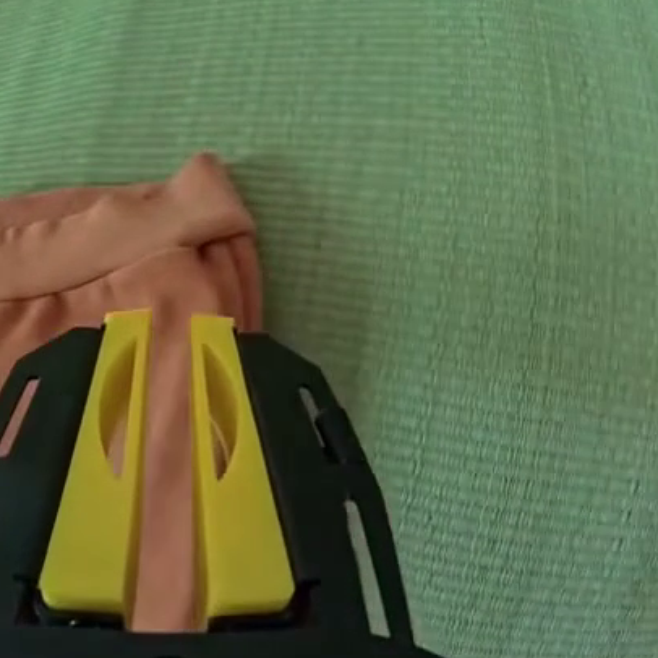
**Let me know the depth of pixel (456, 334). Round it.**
24 cm

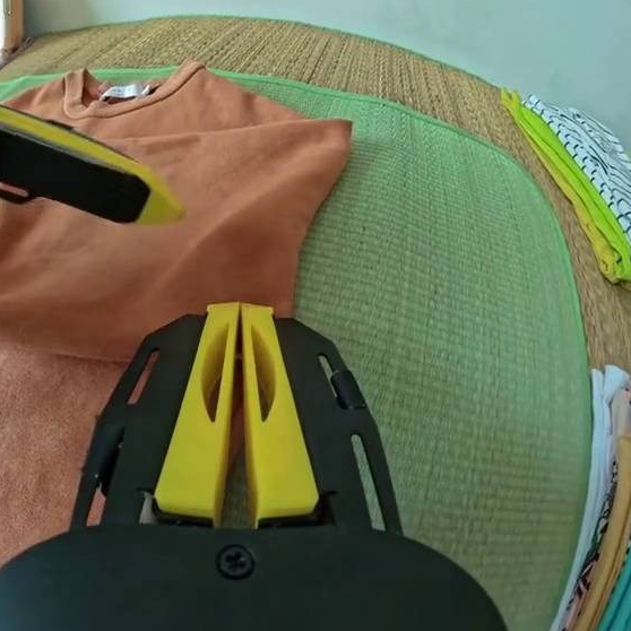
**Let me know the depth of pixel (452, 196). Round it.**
30 cm

